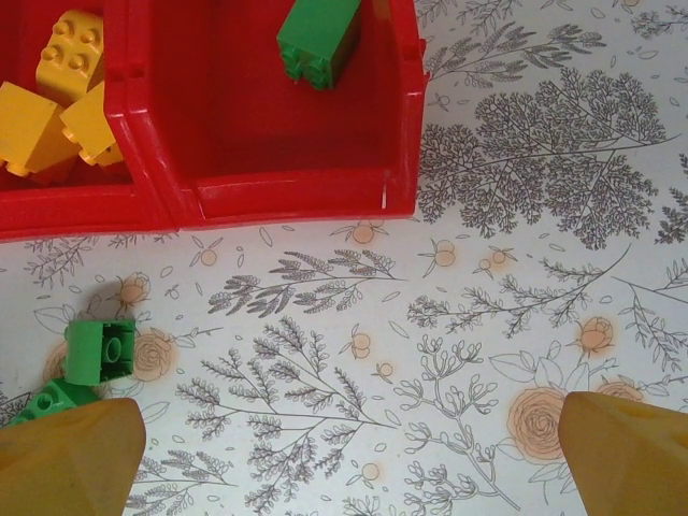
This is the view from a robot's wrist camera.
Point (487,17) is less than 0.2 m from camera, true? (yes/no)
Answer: no
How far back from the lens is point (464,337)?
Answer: 0.232 m
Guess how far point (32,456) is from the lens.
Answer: 0.066 m
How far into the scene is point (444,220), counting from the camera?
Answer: 0.240 m
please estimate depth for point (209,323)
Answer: 0.237 m
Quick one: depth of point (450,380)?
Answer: 0.230 m
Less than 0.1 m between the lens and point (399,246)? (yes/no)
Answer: no
